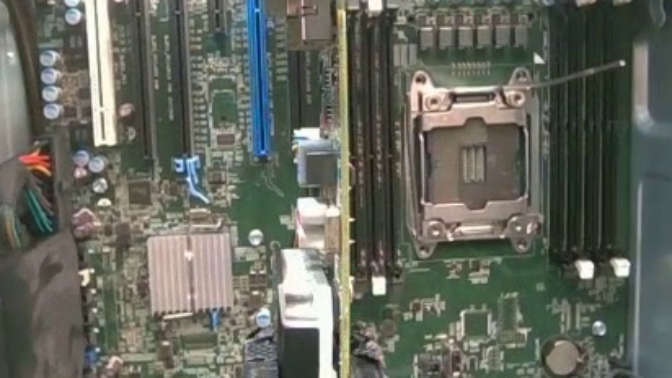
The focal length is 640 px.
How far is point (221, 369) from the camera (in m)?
0.357
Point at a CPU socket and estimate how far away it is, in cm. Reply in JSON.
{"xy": [470, 149], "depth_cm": 35.1}
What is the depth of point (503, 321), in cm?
36.4
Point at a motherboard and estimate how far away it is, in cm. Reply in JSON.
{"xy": [488, 193], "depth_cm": 35.3}
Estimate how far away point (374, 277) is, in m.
0.342
